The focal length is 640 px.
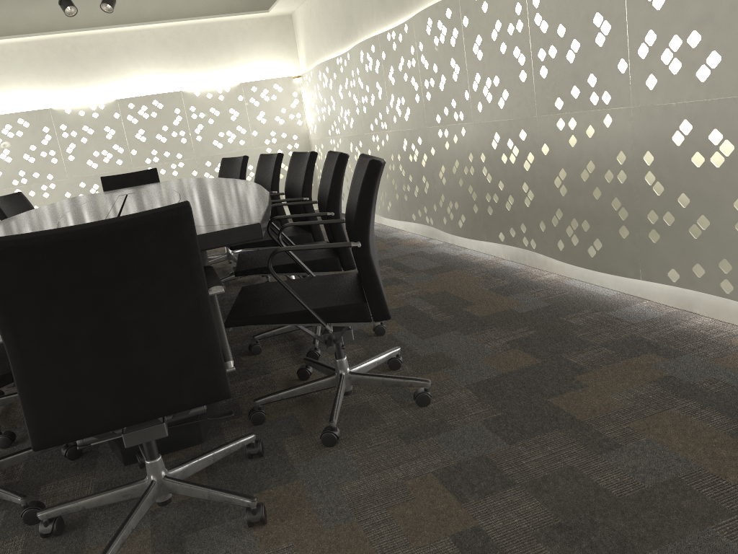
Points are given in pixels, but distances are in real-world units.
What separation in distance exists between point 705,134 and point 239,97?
5315mm

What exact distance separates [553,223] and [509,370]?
3.85 ft

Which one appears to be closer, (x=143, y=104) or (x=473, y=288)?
(x=473, y=288)

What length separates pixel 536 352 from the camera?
7.23 feet

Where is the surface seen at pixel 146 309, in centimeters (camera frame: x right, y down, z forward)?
(-46, 7, 133)

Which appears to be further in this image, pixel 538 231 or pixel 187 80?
pixel 187 80

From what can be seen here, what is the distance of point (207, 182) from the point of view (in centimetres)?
360

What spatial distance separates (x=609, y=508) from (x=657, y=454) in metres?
0.25

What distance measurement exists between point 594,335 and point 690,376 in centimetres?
44

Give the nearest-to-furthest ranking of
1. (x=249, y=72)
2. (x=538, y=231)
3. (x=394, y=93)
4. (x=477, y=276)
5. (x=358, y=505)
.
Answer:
(x=358, y=505) → (x=538, y=231) → (x=477, y=276) → (x=394, y=93) → (x=249, y=72)

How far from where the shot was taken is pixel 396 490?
1526 millimetres

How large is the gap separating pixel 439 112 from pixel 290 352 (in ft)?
6.21

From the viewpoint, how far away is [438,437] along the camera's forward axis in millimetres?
1735

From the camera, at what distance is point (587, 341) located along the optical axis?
2229 mm

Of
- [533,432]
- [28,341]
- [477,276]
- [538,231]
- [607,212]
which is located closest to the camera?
[28,341]

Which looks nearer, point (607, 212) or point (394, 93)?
point (607, 212)

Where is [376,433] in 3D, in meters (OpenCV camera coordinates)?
(0.02, 0.45, 1.82)

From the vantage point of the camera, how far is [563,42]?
258cm

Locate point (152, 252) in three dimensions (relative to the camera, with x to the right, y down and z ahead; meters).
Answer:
(-0.44, -0.05, 1.29)

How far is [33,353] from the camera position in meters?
1.29

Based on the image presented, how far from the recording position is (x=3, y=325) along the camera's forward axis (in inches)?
49.6

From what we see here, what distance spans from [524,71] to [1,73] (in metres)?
5.11

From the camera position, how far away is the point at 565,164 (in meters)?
2.75
